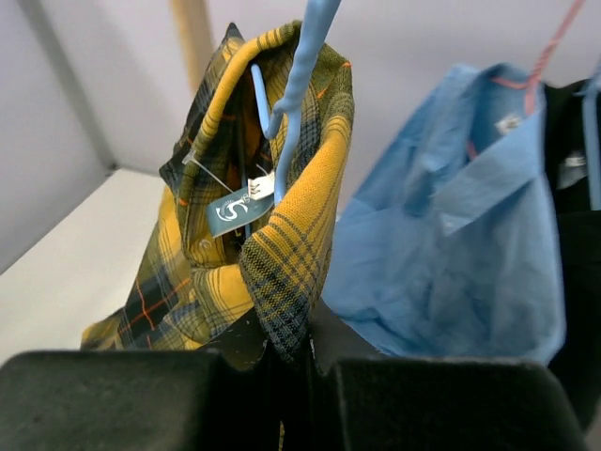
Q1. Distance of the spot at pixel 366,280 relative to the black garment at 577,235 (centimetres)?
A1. 44.5

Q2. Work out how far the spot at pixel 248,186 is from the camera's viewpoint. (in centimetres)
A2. 15.1

